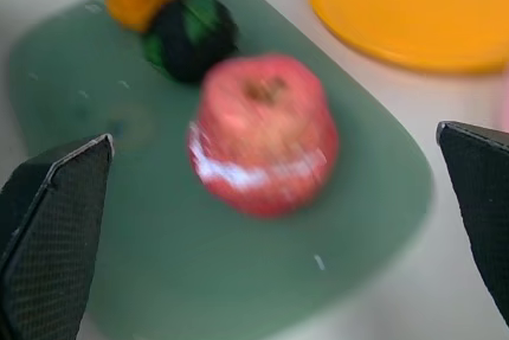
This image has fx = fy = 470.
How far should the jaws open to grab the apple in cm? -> 7.3 cm
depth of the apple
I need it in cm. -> 21.0 cm
